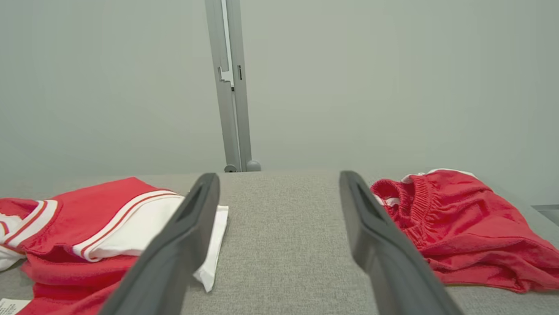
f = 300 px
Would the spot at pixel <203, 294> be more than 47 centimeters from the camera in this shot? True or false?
false

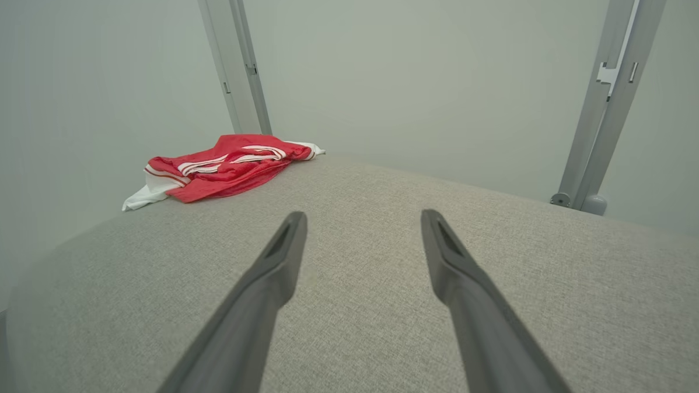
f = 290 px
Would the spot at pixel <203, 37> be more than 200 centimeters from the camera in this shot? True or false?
false

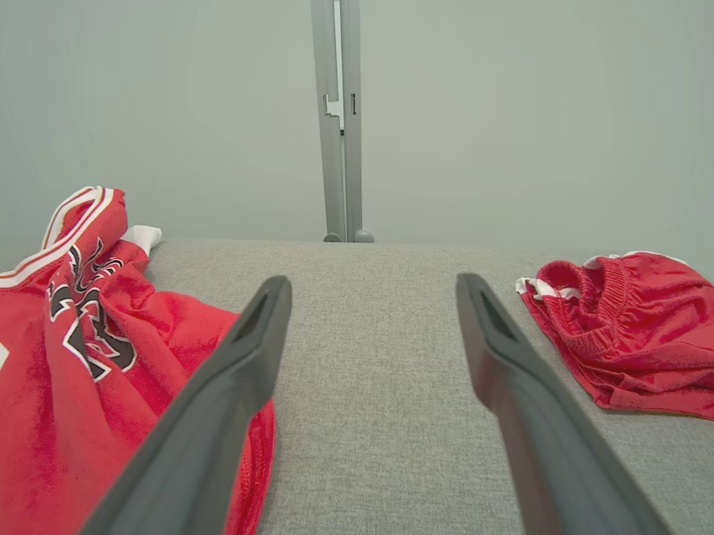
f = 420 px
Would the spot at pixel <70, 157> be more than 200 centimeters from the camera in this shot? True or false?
false

